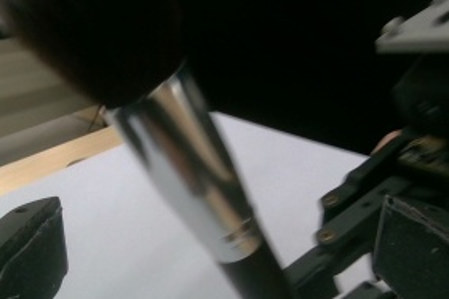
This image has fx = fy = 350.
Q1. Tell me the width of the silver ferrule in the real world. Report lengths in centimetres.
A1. Probably around 1.5 cm.

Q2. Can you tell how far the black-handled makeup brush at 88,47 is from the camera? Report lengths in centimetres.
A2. Around 4.7 cm.

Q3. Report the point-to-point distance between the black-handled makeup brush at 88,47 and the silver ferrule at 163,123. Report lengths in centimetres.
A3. Roughly 1.7 cm in a straight line.

